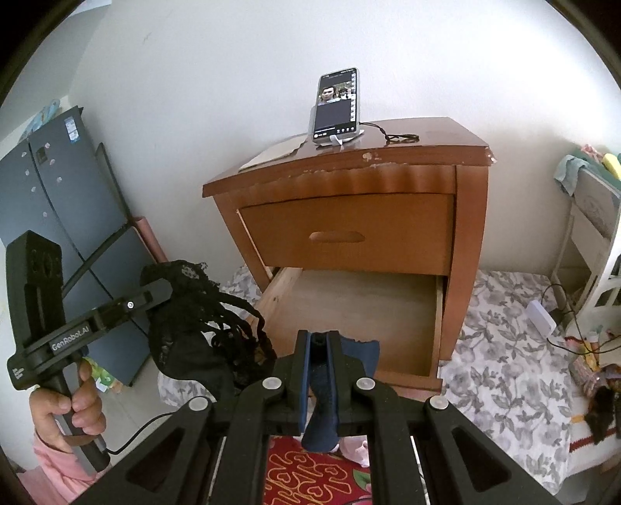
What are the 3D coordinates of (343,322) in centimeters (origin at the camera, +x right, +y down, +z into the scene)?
(5.9, 9.8, 47.3)

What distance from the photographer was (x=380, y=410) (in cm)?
6.6

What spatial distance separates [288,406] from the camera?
0.071 metres

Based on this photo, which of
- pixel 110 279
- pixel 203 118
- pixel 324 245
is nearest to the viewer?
pixel 324 245

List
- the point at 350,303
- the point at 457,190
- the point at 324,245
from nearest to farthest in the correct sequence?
1. the point at 457,190
2. the point at 324,245
3. the point at 350,303

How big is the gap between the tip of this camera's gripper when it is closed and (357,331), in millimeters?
336

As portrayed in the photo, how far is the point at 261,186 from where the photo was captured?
370 millimetres

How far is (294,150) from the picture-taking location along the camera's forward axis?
0.381 metres

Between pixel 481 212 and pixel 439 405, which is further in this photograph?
pixel 481 212

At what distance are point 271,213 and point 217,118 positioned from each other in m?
0.587

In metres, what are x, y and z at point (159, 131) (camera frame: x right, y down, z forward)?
(-0.707, -0.651, 0.774)

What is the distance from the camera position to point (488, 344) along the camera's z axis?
47.0 centimetres

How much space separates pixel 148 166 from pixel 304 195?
1.151 m

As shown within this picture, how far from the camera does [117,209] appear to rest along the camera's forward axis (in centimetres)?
110.0

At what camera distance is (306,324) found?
0.493 m

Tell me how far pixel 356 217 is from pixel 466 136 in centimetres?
21.3

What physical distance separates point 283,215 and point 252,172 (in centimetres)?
9.8

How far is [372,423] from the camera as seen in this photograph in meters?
0.066

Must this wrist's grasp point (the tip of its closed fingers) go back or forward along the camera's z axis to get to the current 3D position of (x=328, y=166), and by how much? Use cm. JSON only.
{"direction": "forward", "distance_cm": 15.3}

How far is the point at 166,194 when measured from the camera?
105.8cm

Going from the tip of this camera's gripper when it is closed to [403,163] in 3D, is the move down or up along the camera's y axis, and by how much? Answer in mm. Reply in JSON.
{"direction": "up", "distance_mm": 165}

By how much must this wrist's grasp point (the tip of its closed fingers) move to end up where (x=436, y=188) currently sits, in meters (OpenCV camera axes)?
(0.158, -0.146, 0.138)

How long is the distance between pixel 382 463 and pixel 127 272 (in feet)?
5.541

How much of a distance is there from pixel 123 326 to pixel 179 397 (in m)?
0.974

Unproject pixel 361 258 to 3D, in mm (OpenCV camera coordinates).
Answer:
(81, -25, 406)

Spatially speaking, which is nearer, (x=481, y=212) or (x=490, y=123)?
(x=481, y=212)

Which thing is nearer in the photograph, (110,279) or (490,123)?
(490,123)
